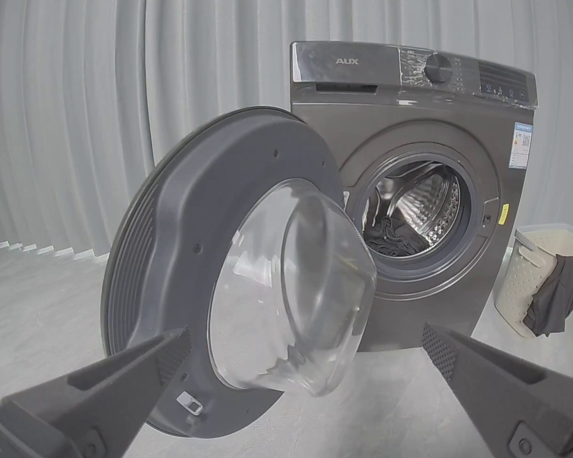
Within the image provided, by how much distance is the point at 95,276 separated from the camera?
1.14 m

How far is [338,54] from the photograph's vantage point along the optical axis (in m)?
0.39

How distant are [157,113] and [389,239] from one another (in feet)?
3.42

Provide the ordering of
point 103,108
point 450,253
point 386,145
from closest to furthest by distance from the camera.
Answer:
point 386,145 < point 450,253 < point 103,108

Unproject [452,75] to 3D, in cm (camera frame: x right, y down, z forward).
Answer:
(33.5, -30.6, 37.4)

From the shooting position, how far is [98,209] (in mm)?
1120

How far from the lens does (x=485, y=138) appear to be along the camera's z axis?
421 mm

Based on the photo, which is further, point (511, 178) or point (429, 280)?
point (429, 280)

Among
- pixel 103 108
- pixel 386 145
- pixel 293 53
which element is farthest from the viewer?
pixel 103 108

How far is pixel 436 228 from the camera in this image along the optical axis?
658 millimetres

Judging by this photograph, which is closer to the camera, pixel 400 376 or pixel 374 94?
pixel 374 94

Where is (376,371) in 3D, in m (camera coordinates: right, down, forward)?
(0.265, 0.435, 0.663)

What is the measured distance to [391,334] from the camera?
2.223 feet

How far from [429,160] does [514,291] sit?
696mm

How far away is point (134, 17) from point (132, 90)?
13.13 inches

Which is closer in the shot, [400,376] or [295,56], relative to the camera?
[295,56]

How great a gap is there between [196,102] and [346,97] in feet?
2.51

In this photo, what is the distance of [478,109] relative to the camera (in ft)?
1.30

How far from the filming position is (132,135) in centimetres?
96.1

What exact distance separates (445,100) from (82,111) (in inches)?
55.87

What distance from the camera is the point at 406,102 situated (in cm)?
41.2

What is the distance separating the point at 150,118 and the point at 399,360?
132.1 centimetres

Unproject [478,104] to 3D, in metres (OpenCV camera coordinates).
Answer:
(0.407, -0.259, 0.391)
